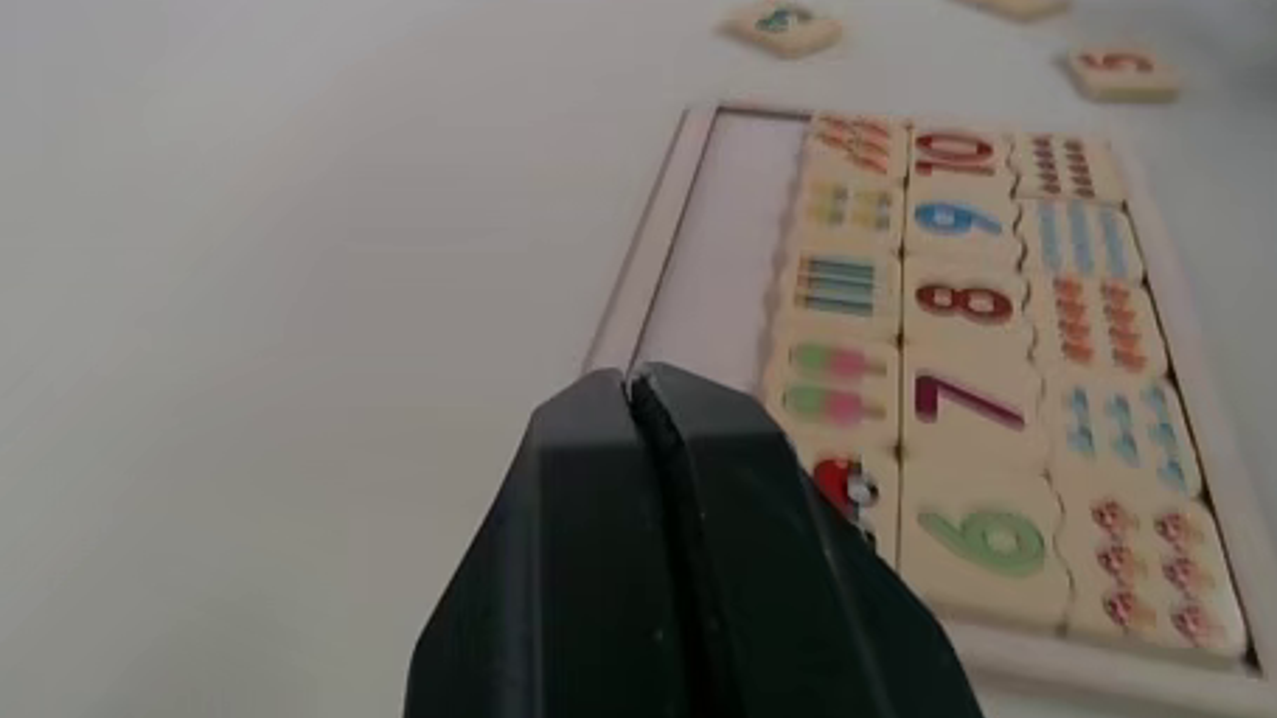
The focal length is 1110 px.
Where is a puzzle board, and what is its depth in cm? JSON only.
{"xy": [950, 301], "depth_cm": 25.3}
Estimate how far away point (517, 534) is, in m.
0.070
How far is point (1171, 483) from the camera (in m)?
0.205
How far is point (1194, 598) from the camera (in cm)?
18.3
